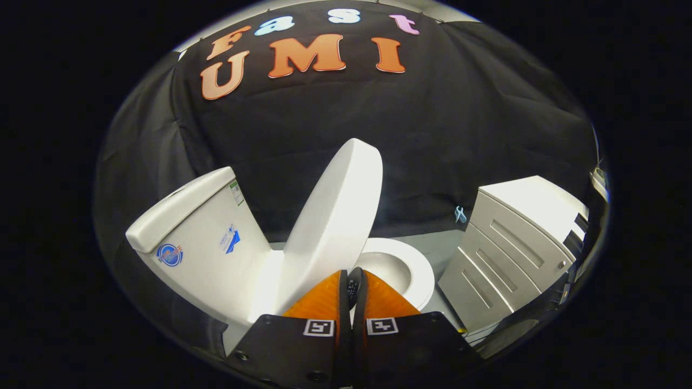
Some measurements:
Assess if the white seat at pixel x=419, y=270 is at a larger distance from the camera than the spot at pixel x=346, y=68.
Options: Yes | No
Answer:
No
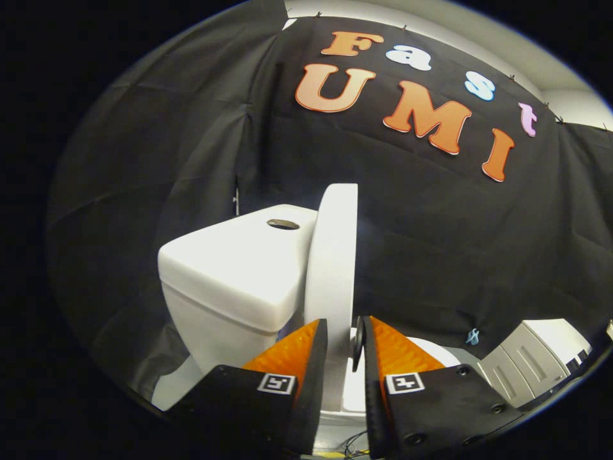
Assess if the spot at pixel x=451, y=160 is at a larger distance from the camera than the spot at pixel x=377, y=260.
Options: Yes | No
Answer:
No
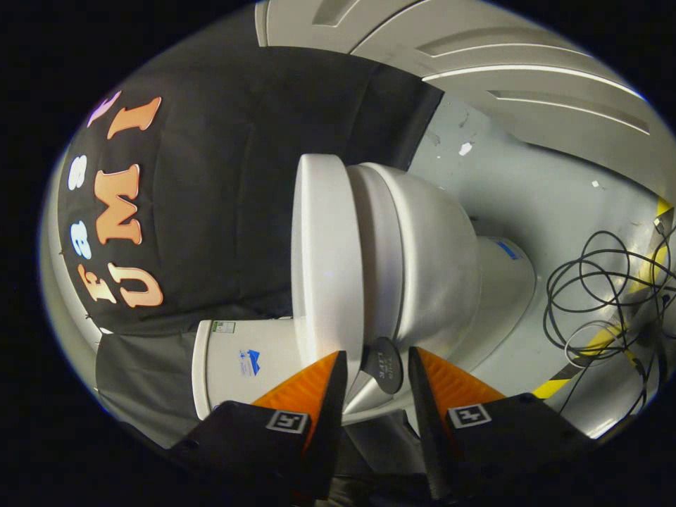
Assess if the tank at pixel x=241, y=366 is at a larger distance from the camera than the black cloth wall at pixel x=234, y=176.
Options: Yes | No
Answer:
No
